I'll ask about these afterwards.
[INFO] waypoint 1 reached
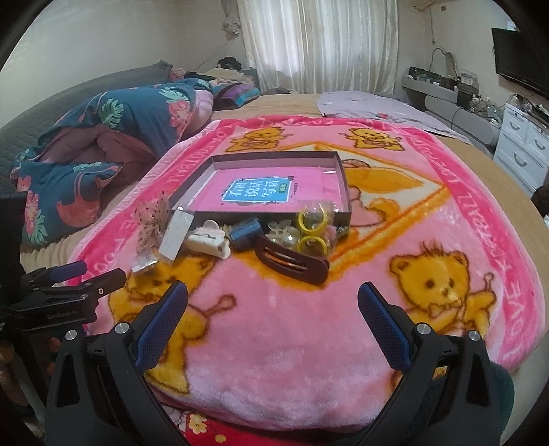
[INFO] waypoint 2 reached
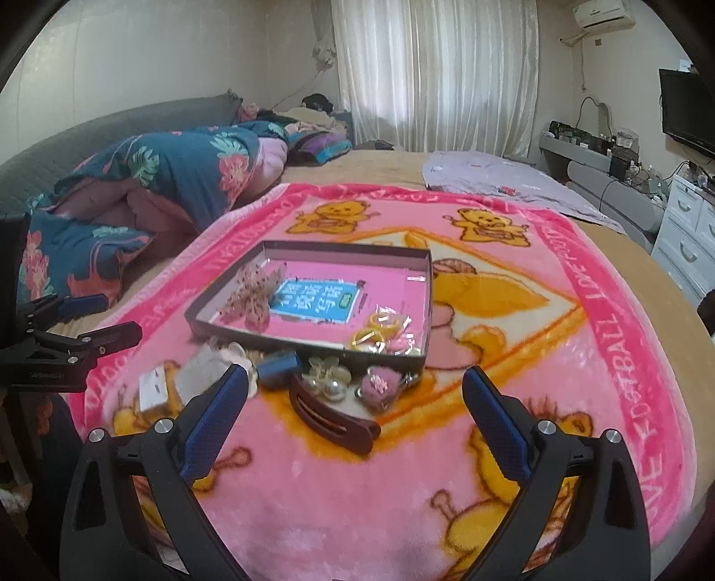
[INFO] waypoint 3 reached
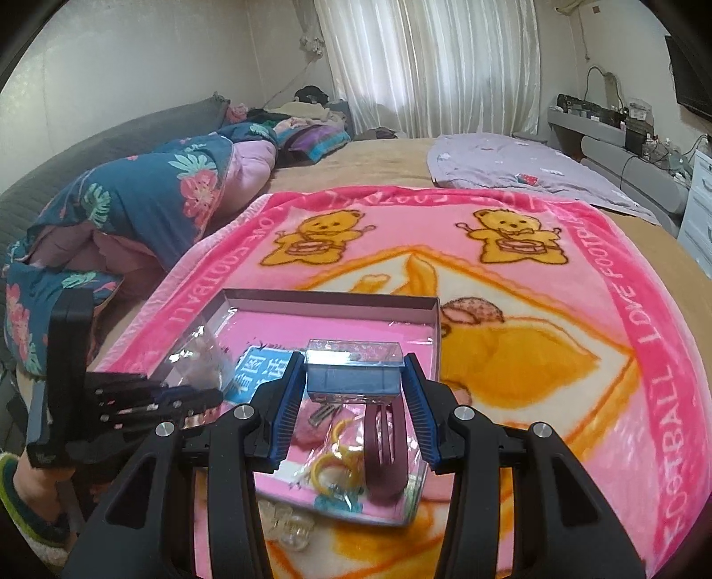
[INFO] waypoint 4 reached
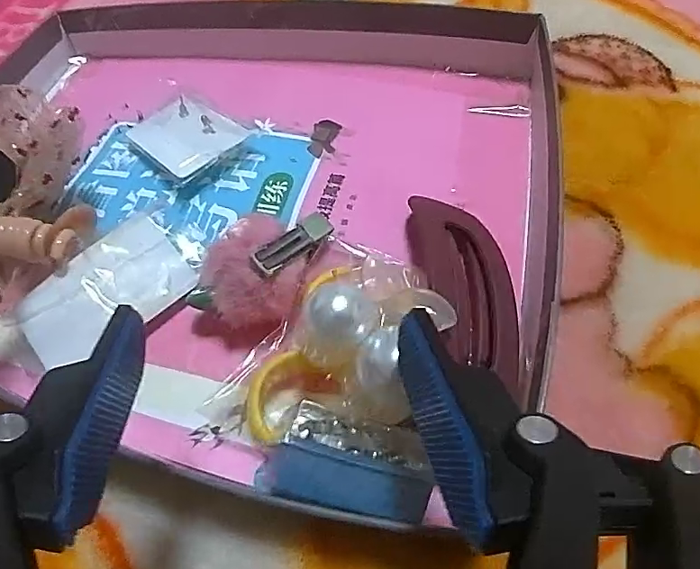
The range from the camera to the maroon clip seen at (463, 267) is 18.3 centimetres.
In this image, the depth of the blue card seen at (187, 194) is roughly 23.7 centimetres.
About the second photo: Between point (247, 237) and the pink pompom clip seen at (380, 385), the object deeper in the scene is point (247, 237).
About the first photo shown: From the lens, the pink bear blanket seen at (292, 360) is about 17.5 centimetres away.
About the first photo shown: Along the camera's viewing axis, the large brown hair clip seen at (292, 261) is 24.5 centimetres out.
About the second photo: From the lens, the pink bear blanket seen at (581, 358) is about 25.9 centimetres away.
